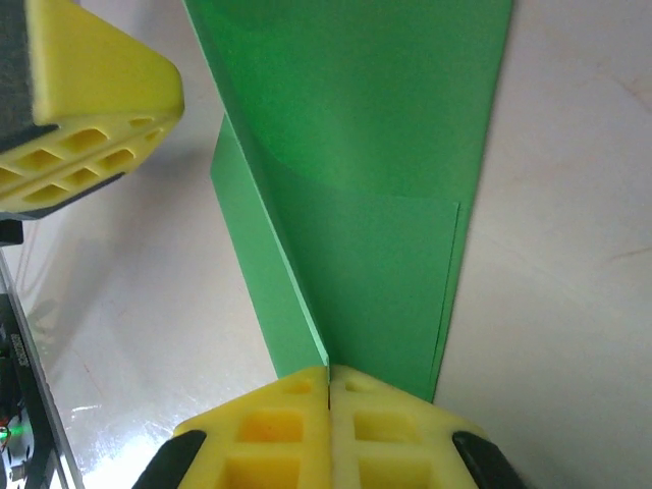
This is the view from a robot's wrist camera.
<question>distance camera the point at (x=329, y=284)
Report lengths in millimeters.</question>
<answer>108</answer>
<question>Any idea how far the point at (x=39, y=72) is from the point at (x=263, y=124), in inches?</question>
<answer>2.3</answer>
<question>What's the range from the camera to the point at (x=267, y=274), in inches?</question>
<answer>4.9</answer>
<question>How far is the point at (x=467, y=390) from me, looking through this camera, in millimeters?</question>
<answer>85</answer>
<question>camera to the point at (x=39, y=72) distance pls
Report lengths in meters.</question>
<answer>0.091</answer>
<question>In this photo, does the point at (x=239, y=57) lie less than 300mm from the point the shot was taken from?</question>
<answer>yep</answer>
